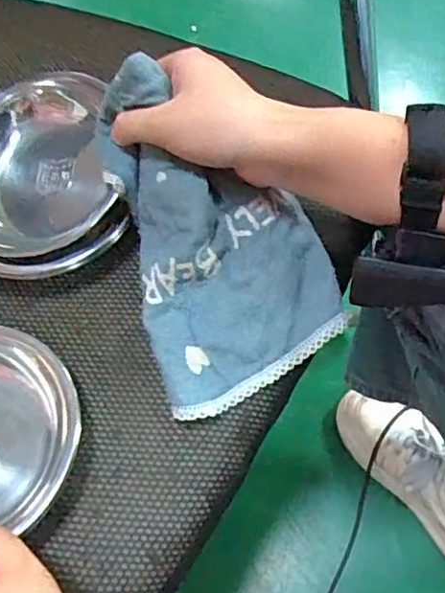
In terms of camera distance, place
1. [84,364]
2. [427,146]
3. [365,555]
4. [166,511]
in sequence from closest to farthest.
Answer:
1. [427,146]
2. [166,511]
3. [84,364]
4. [365,555]

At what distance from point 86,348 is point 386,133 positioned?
9.16 inches

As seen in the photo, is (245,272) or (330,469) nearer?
(245,272)

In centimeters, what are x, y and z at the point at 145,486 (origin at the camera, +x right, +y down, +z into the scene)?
(-4.6, 11.4, 37.4)

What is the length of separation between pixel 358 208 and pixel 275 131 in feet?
0.220

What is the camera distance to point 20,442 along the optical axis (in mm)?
378

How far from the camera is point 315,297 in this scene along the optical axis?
39.2 cm

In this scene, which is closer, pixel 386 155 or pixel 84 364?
pixel 386 155

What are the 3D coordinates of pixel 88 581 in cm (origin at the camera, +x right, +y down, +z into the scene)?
(-7.3, 15.6, 34.3)

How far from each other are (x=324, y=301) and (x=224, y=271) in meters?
0.066

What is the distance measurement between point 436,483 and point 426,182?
0.458m

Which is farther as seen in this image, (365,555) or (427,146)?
(365,555)

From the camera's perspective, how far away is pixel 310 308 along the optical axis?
1.280ft

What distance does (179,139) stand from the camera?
363mm

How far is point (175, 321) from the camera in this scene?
39.0 cm

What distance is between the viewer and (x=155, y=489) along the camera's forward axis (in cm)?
37.4

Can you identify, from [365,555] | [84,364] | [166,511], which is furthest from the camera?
[365,555]

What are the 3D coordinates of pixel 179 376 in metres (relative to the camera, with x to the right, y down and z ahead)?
(-0.026, 0.049, 0.377)

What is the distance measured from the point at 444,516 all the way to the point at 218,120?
545 mm

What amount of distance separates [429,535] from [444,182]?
0.588m

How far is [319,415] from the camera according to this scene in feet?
2.751

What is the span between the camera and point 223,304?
0.388 metres

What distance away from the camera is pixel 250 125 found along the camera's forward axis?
34.8cm
